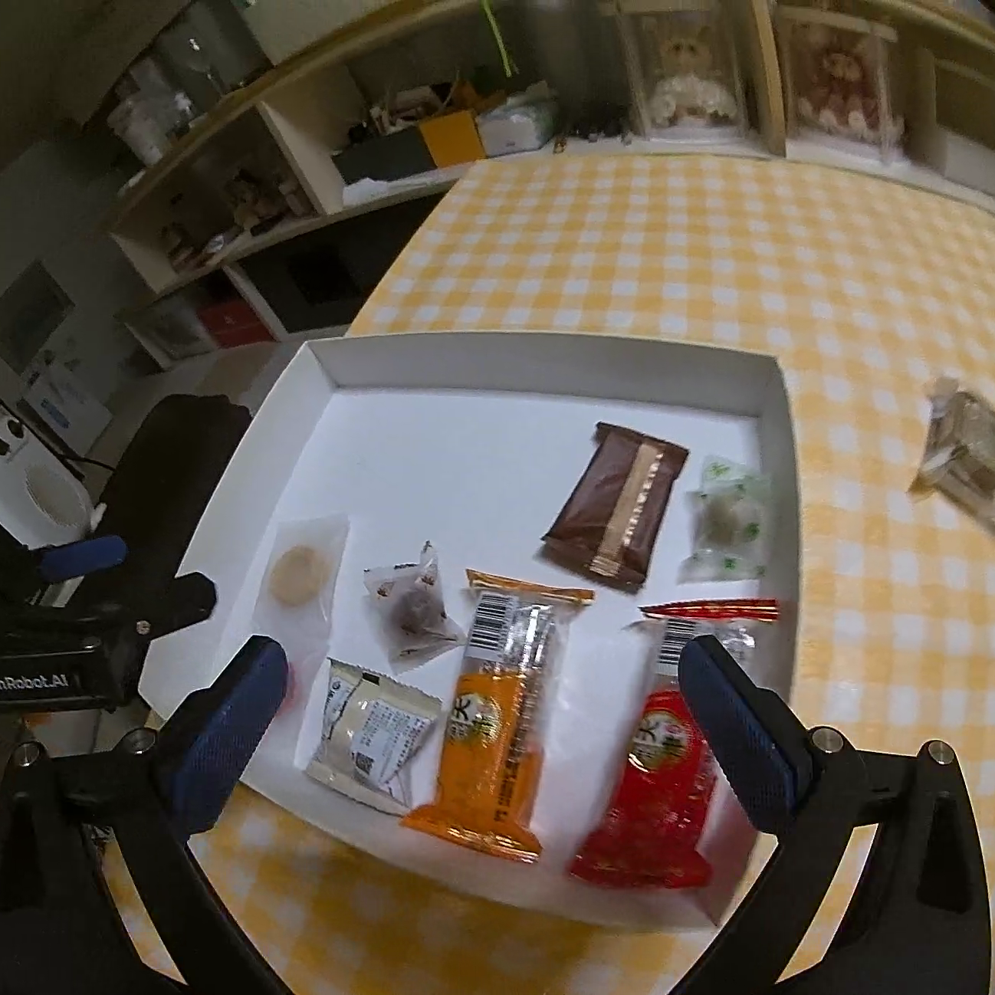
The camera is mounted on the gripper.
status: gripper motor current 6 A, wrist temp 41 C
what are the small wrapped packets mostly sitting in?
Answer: a shallow white box
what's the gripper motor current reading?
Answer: 6 A
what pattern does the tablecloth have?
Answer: It has a yellow and white checked gingham pattern.
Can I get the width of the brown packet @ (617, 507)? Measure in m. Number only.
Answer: 0.049
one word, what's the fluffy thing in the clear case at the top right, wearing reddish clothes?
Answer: doll
